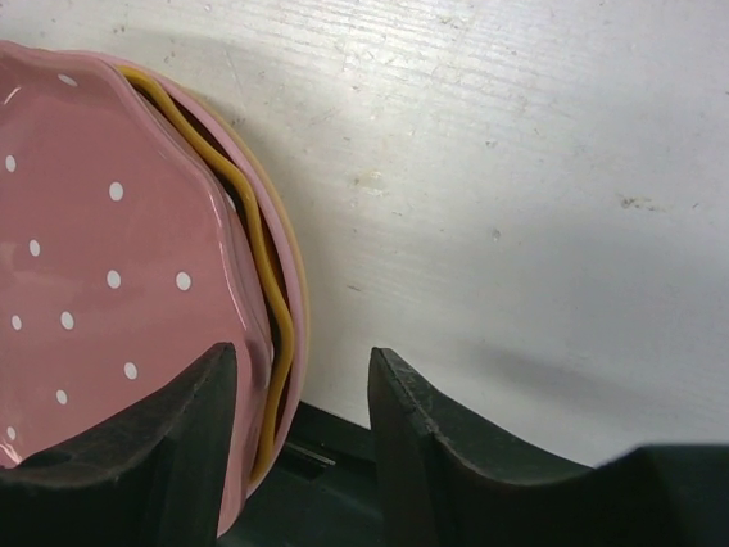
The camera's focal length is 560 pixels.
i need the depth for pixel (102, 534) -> 5.0 cm
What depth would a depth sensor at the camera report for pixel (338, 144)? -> 21.5 cm
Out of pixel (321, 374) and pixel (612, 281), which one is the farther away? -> pixel (321, 374)
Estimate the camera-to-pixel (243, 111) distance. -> 22.1 cm
